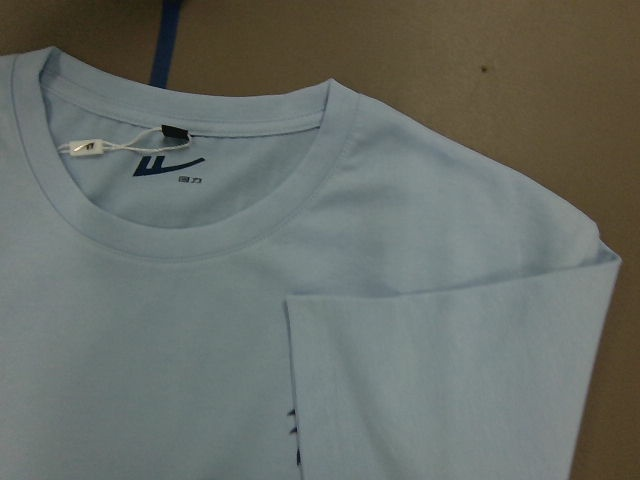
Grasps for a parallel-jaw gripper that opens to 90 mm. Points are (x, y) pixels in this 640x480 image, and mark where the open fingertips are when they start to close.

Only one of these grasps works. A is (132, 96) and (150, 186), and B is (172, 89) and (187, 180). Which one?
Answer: B

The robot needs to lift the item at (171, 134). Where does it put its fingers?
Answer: [[172, 159], [182, 112]]

